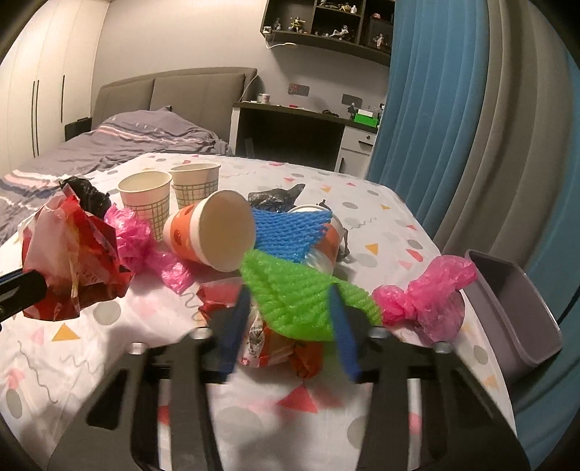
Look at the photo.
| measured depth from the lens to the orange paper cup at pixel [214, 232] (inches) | 7.1 |
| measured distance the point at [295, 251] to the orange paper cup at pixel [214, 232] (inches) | 2.7 |
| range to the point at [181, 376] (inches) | 2.1 |
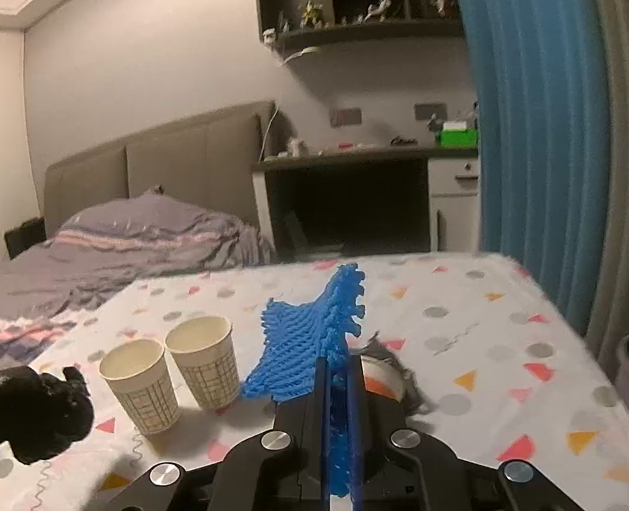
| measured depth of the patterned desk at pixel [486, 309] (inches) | 17.5 |
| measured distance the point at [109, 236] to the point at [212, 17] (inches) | 54.4 |
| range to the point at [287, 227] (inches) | 67.4 |
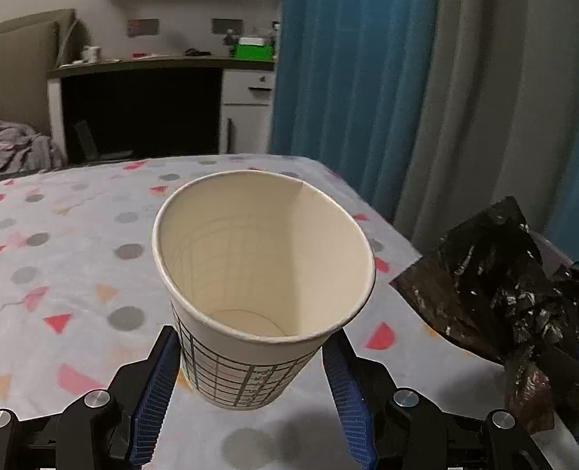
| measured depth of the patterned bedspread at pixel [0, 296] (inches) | 9.5 |
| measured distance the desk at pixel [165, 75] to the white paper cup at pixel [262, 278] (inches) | 57.6 |
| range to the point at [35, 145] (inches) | 42.1 |
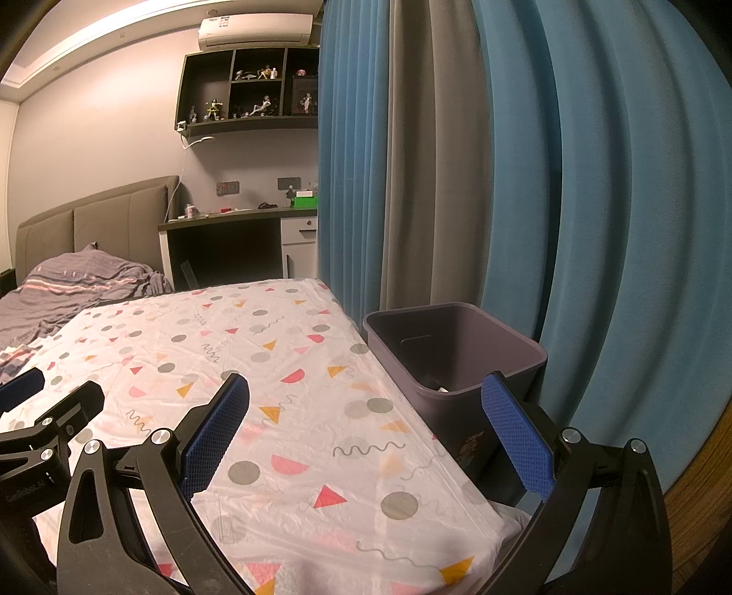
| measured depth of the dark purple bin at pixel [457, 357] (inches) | 22.1 |
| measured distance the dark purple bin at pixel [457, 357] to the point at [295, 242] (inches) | 47.5 |
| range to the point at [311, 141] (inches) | 72.7 |
